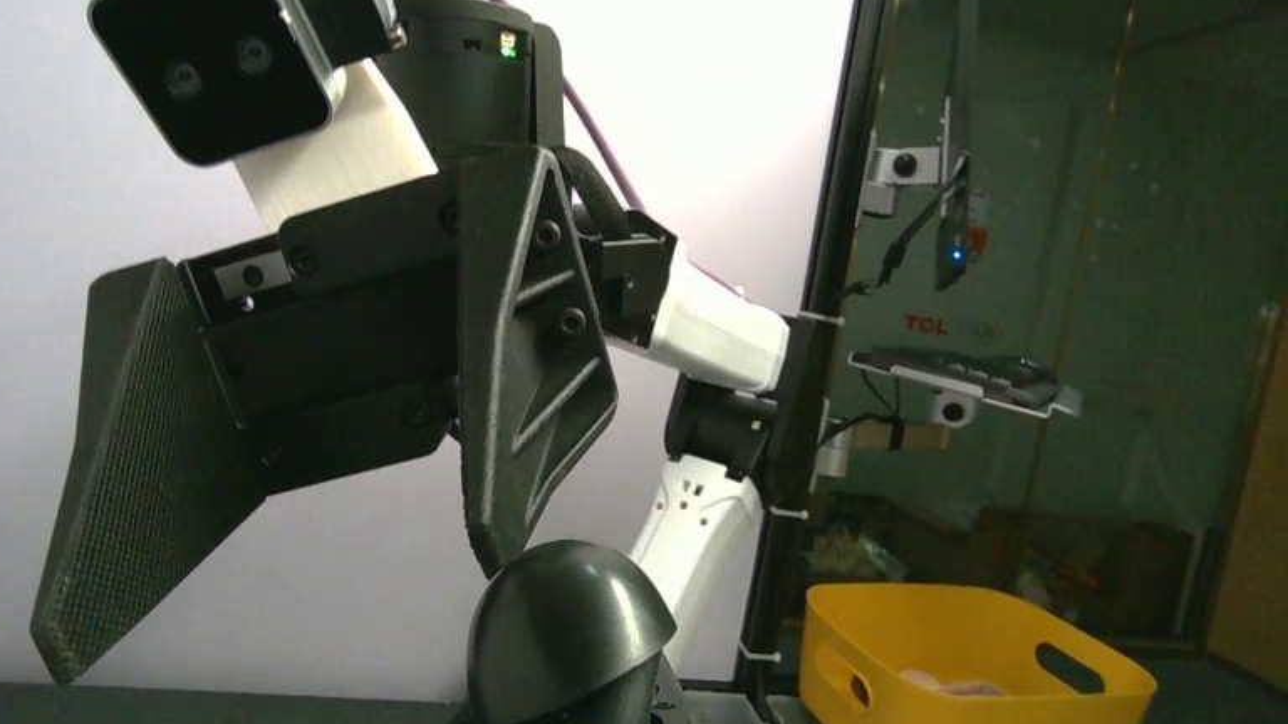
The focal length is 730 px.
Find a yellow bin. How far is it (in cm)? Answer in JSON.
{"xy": [950, 632], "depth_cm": 84.8}
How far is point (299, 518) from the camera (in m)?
0.690
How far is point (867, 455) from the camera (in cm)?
290.8
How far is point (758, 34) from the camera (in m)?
0.707
